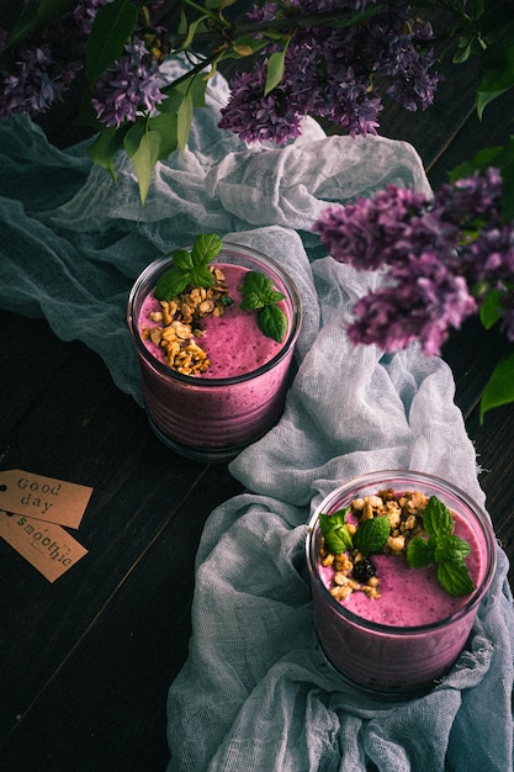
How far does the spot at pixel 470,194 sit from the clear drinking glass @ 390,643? roughly 25.4 cm
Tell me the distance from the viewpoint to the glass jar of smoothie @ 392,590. roughly 77.3 cm
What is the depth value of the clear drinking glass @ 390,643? roughly 76.2 cm
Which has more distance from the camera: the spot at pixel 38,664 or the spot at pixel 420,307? the spot at pixel 38,664
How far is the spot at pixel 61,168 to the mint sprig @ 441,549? roughly 34.5 cm
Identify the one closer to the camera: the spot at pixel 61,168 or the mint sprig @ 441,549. the mint sprig @ 441,549
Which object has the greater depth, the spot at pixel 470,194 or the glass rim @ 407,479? the glass rim @ 407,479
